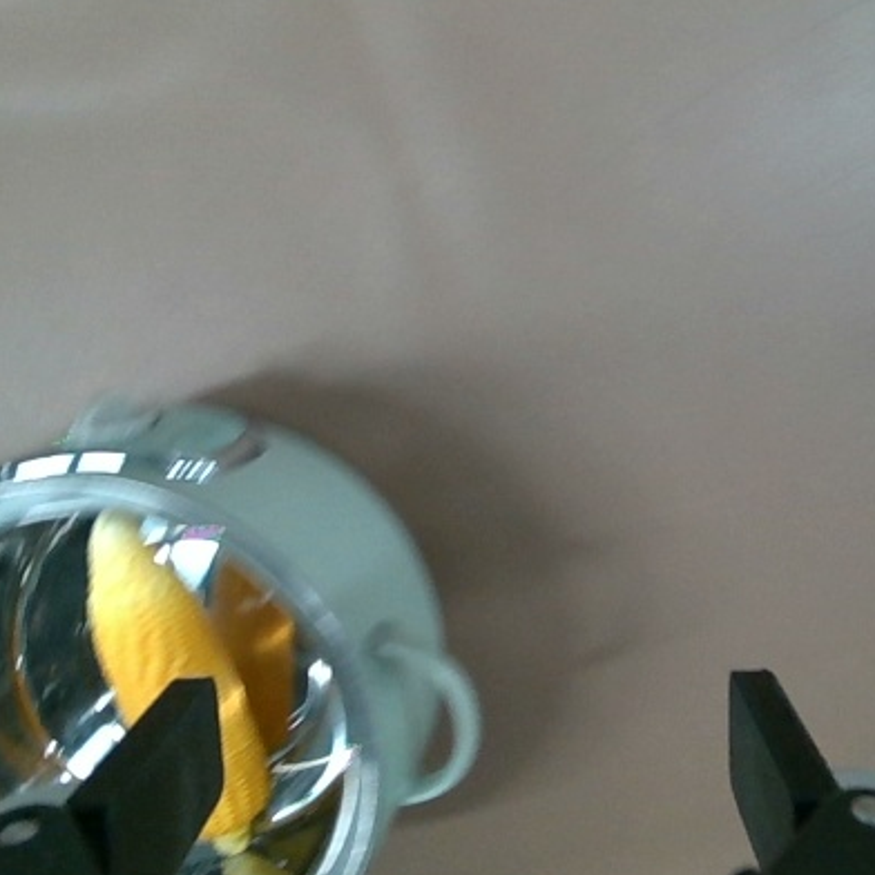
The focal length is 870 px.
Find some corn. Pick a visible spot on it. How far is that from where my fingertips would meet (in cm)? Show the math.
Where the fingertips would meet: at (480, 686), depth ≈ 16.4 cm
Corn: at (155, 643), depth ≈ 36.4 cm
Ahead = object depth - fingertip depth = 36.4 - 16.4 = 20.0 cm
Right of the fingertips ≈ -15.1 cm
Down from the fingertips ≈ 5.6 cm
Distance = sqrt(ahead^2 + right^2 + down^2) = sqrt(20.0^2 + (-15.1)^2 + 5.6^2) = 25.7 cm
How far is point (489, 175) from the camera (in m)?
0.44
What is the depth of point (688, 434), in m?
0.45
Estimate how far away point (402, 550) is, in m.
0.42
